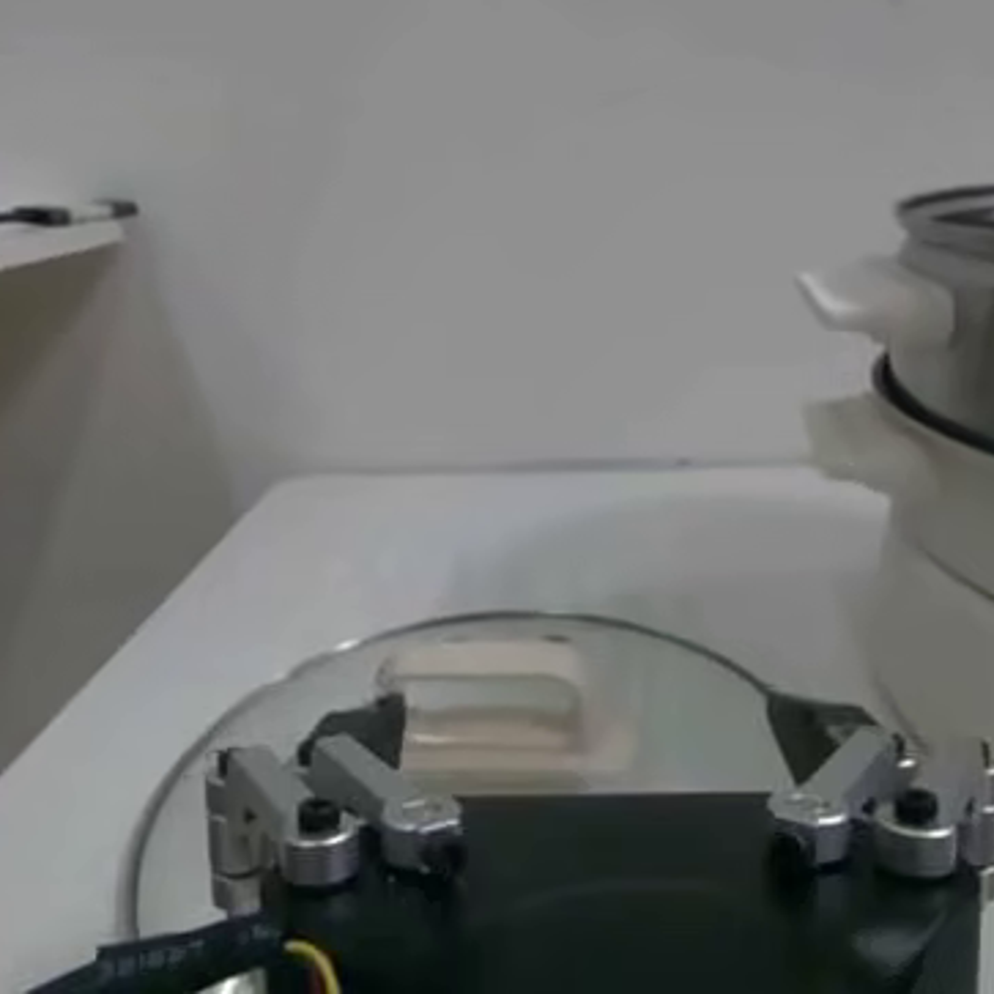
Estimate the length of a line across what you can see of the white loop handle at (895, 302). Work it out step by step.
Physical span ≈ 4.9 cm
Opposite edges: (809, 302), (951, 302)
Apparent span = 951 − 809 = 142 px
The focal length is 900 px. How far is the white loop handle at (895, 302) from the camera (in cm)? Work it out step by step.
Distance = focal length × physical span / apparent span = 900 × 4.9 / 142 = 31.1 cm
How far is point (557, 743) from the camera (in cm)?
35.2
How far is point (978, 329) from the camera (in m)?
0.303
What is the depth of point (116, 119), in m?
0.652
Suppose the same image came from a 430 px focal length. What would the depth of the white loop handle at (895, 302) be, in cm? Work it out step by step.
Distance = focal length × physical span / apparent span = 430 × 4.9 / 142 = 14.8 cm
